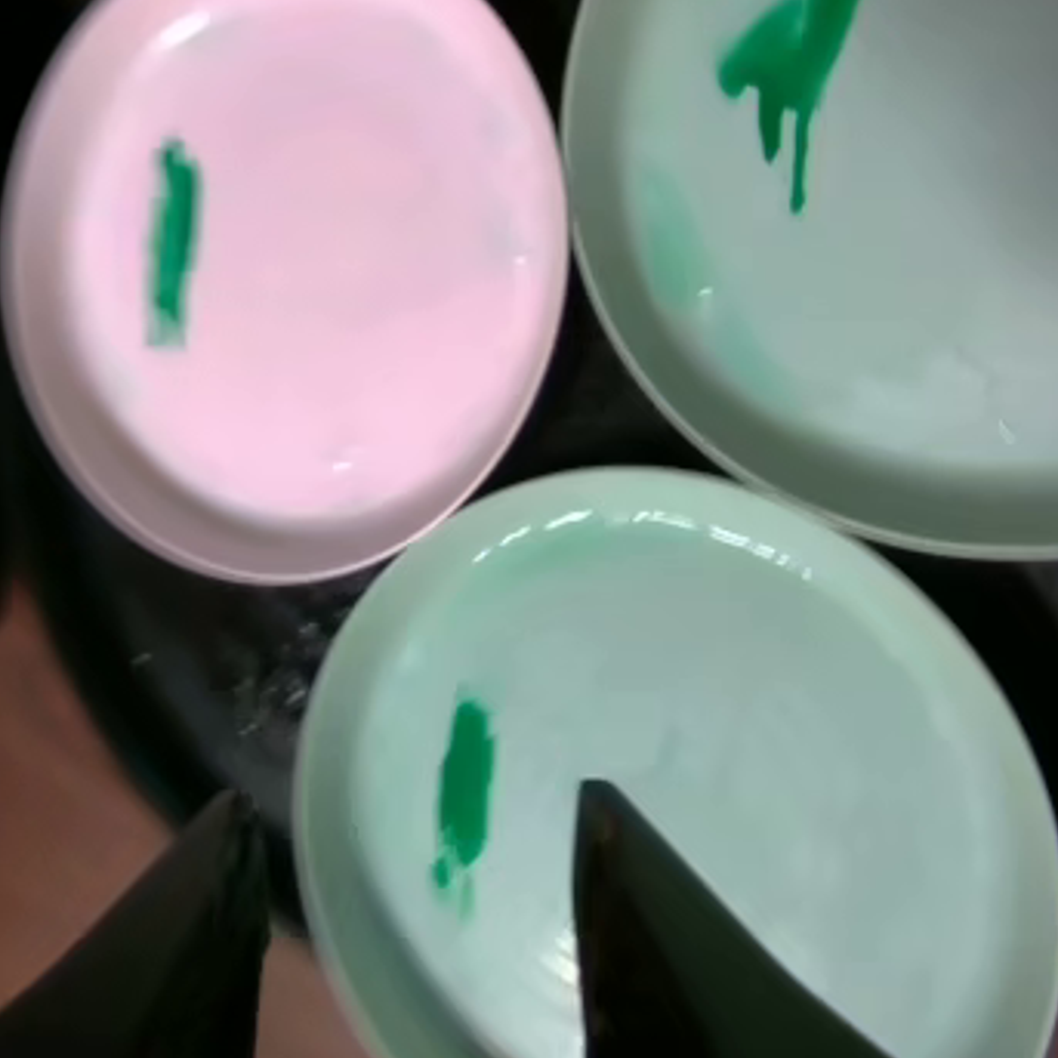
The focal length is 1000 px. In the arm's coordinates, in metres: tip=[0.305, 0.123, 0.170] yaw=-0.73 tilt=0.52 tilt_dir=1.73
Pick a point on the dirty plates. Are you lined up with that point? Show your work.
Dirty plates: pixel (717, 785)
Going straight down, the gripper lands at: (672, 579)
Error right in the image ≈ 0.013 m
Error up in the image ≈ -0.052 m
Image right, in the arm's axes = (cos(yaw), sin(yaw)) = (cos(-0.73), sin(-0.73)) = (0.745, -0.667)
Image up, in the arm's axes = (-sin(yaw), cos(yaw)) = (0.667, 0.745)
Move = error right × image right + error up × image up = 0.013 × (0.745, -0.667) + (-0.052) × (0.667, 0.745) = (-0.025, -0.047) m
Target = tip + move = (0.305, 0.123) + (-0.025, -0.047) = (0.280, 0.076) m
Distance to move = √((-0.025)² + (-0.047)²) = 0.053 m
Lined up (within 0.02 m)? 0.053 ≥ 0.02, so no
